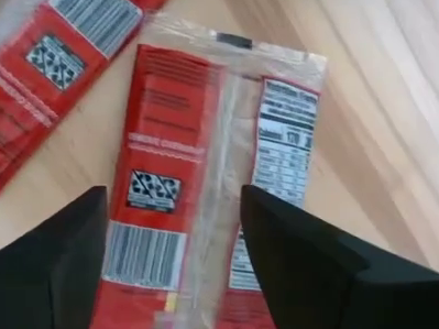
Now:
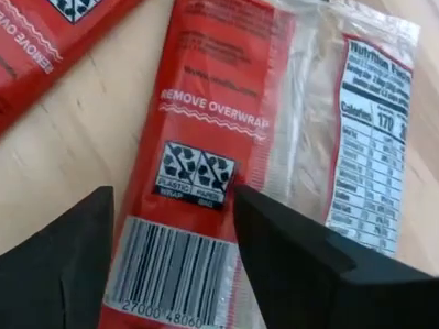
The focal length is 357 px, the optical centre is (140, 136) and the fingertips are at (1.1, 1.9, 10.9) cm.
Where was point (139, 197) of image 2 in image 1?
[117, 208]
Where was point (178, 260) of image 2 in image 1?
[145, 246]
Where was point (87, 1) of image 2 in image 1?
[72, 73]
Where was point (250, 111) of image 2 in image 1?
[190, 143]
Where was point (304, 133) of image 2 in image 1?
[229, 155]
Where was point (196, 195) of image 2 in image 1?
[155, 204]
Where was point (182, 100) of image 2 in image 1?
[142, 141]
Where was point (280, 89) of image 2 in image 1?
[212, 124]
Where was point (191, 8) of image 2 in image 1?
[147, 70]
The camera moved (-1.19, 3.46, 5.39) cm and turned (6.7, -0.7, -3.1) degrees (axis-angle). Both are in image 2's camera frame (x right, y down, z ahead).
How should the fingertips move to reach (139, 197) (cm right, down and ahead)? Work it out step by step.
Match in image 1: (117, 208)
Lens distortion: small
Corrected for the turn = (117, 208) rotated by (-6.7, 0.7, 3.1) degrees = (116, 251)
Shift in y = 251 - 197 = 54 px
Pixels from centre = 251 - 136 = 115 px
Depth = (focal length * move down - pixels from centre * move ahead) / shift = (357 * 3.46 - 115 * 5.39) / 54 = (1235.22 - 619.85) / 54 = 615.37 / 54 = 11.4 cm
Right of the camera = (x - centre x) * depth / focal length = (139 - 140) * 11.4 / 357 = 0.0 cm
Down from the camera = (y - centre y) * depth / focal length = (197 - 136) * 11.4 / 357 = 1.9 cm
Offset = (right, down, depth) - fingertips = (0.0, 1.9, 11.4) - (1.1, 1.9, 10.9) = (-1.1, 0.0, 0.5) cm
Would the fingertips close on that exact spot? yes
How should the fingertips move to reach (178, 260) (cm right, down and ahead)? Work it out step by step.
Match in image 1: (145, 246)
Lens distortion: small
Corrected for the turn = (145, 246) rotated by (-6.7, 0.7, 3.1) degrees = (142, 294)
Shift in x = 142 - 178 = -36 px
Pixels from centre = 142 - 140 = 2 px
Depth = (focal length * move right - pixels from centre * move ahead) / shift = (357 * (-1.19) - 2 * 5.39) / (-36) = (-424.83 - 10.78) / (-36) = -435.61 / (-36) = 12.1 cm
Right of the camera = (x - centre x) * depth / focal length = (178 - 140) * 12.1 / 357 = 1.3 cm
Down from the camera = (y - centre y) * depth / focal length = (260 - 136) * 12.1 / 357 = 4.2 cm
Offset = (right, down, depth) - fingertips = (1.3, 4.2, 12.1) - (1.1, 1.9, 10.9) = (0.2, 2.3, 1.2) cm
Would the fingertips close on that exact spot? no
